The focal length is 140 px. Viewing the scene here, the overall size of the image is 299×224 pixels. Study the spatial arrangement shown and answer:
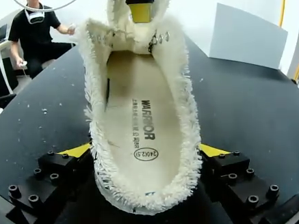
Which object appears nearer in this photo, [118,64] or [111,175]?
[111,175]

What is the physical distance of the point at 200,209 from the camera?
0.291ft

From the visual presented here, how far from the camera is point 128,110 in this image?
13.7cm

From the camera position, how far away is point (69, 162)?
0.071 m

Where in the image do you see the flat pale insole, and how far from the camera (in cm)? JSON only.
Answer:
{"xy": [142, 117], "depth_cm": 13.3}

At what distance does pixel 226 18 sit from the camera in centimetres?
24.8

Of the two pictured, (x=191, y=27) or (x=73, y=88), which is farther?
(x=191, y=27)

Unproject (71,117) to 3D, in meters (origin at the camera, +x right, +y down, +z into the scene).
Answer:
(-0.091, 0.008, 0.153)

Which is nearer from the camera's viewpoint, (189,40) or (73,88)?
(73,88)

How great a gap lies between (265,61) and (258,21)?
0.132 meters

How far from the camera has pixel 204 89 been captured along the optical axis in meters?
0.210

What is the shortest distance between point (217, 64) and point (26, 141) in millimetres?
374

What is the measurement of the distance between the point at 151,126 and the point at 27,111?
17.5 cm

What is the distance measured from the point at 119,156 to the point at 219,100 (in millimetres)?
157

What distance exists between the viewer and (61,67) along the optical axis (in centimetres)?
24.9

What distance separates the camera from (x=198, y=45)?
376 mm

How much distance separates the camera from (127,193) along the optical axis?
2.86 inches

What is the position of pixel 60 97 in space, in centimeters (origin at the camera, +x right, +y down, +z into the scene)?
(-12.7, -1.8, 17.9)
